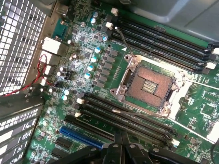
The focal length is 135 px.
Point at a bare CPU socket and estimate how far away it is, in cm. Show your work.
Position in the image: (151, 83)
Endpoints: (130, 79), (168, 94)
Apparent size = √((168 - 130)² + (94 - 79)²) = 41 px
Real size ≈ 5.9 cm
Distance = focal length · real size / apparent size = 135 · 5.9 / 41 = 19.4 cm
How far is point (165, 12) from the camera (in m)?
0.171
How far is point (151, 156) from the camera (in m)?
0.095
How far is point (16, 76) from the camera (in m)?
0.167
